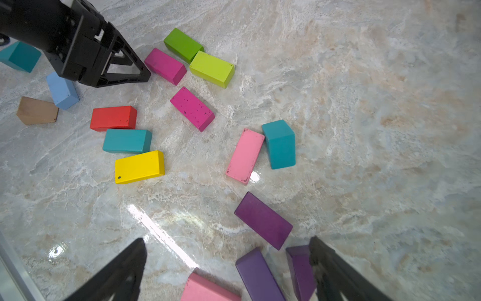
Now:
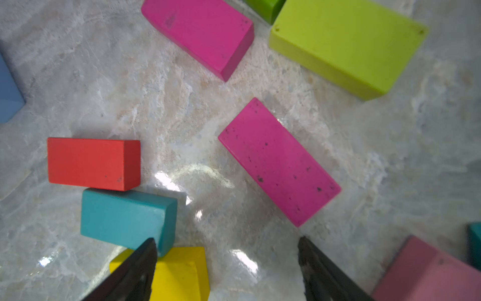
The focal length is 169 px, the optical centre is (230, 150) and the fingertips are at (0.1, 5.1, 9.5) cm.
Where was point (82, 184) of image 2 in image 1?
[108, 125]
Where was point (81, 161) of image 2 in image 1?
[109, 116]
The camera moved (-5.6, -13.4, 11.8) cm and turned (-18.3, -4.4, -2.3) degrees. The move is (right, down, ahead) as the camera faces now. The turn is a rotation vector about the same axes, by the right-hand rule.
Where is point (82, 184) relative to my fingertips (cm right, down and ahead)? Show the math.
Same point in image 1: (108, 125)
Lens distortion: small
Without the rotation = (108, 125) rotated by (18.3, 4.4, 2.3) degrees = (117, 63)
Parallax in y = 63 - 184 = -121 px
Pixels from centre = 63 - 150 = -87 px
Depth = (focal length * move down - pixels from centre * move ahead) / parallax = (169 * (-13.4) - (-87) * 11.8) / (-121) = (-2264.6 - (-1026.6)) / (-121) = -1238 / (-121) = 10.2 cm
Right of the camera: about -8.9 cm
Down from the camera: about 1.9 cm
Offset = (right, down, depth) - fingertips = (-8.9, 1.9, 10.2) - (0.1, 5.1, 9.5) = (-9.0, -3.2, 0.7) cm
Between the fingers? no
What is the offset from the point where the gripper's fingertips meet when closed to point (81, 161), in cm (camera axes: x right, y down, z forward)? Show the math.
Same point in image 1: (109, 116)
Lens distortion: small
Without the rotation = (109, 116) rotated by (18.3, 4.4, 2.3) degrees = (117, 52)
Parallax in y = 52 - 161 = -109 px
Pixels from centre = 52 - 150 = -98 px
Depth = (focal length * move down - pixels from centre * move ahead) / parallax = (169 * (-13.4) - (-98) * 11.8) / (-109) = (-2264.6 - (-1156.4)) / (-109) = -1108.2 / (-109) = 10.2 cm
Right of the camera = (x - centre x) * depth / focal length = (81 - 230) * 10.2 / 169 = -9.0 cm
Down from the camera = (y - centre y) * depth / focal length = (161 - 150) * 10.2 / 169 = 0.7 cm
Offset = (right, down, depth) - fingertips = (-9.0, 0.7, 10.2) - (0.1, 5.1, 9.5) = (-9.1, -4.4, 0.7) cm
Between the fingers? no
